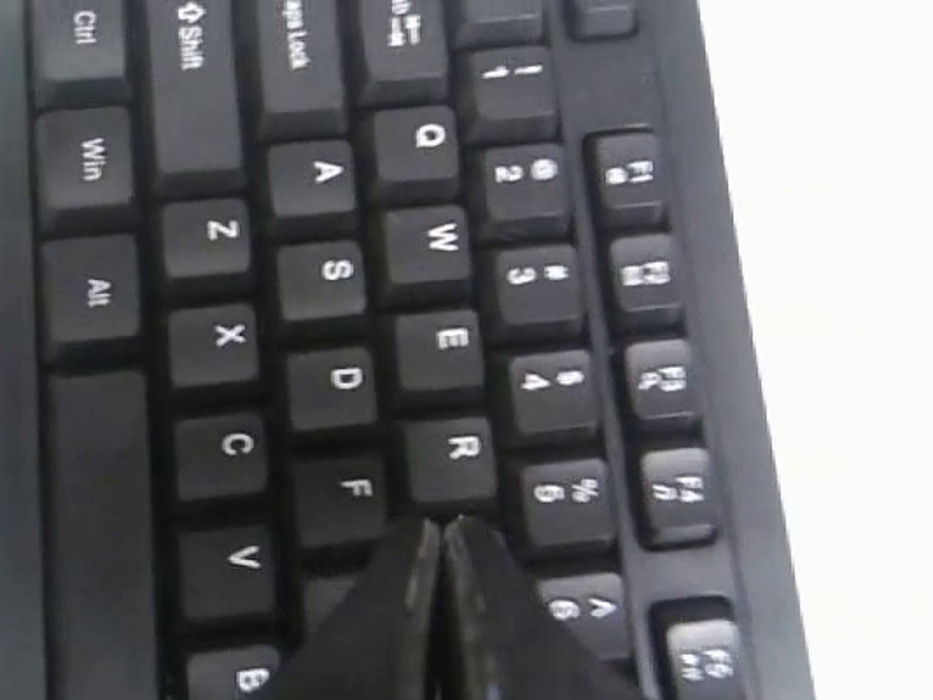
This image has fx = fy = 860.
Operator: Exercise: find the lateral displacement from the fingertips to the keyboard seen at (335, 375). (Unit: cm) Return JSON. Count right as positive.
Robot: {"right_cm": -1.7}
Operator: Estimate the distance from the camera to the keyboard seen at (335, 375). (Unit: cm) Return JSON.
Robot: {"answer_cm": 14.7}
